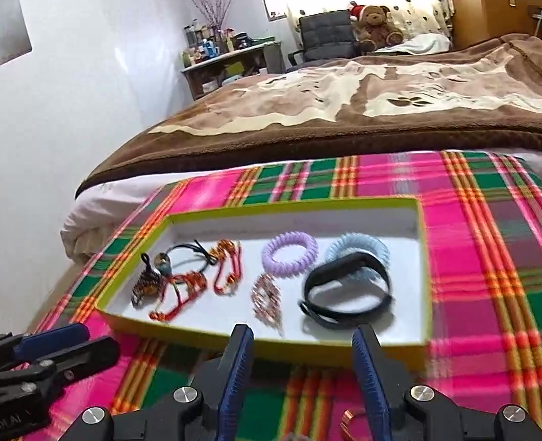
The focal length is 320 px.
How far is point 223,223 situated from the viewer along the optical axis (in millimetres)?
340

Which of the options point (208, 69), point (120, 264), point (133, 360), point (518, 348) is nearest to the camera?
point (518, 348)

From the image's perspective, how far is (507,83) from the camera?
869mm

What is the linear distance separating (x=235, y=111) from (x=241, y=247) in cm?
83.5

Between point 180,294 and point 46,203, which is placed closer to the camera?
point 180,294

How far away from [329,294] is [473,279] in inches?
4.54

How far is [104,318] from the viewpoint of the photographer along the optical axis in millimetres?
255

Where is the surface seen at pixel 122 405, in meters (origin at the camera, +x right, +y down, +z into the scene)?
(-0.120, 0.139, 0.196)

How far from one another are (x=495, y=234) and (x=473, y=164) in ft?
0.448

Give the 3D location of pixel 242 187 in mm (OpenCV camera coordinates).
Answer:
(-40, -46, 436)

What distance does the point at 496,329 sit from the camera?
0.529ft

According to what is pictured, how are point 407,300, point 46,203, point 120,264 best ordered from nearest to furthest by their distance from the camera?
point 407,300 < point 120,264 < point 46,203

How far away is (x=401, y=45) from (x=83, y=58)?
2127 mm

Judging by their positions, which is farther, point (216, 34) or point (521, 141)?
point (216, 34)

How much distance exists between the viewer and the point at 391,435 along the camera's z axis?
0.059m

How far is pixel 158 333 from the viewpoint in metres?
0.227

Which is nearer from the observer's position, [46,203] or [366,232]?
[366,232]

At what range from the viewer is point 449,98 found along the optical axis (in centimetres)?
79.6

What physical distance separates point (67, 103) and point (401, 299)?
181.5 cm

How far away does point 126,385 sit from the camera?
0.212 metres

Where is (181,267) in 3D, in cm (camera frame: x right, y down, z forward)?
(-9.5, 4.8, 31.9)

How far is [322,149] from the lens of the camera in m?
0.555

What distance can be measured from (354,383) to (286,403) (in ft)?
0.145
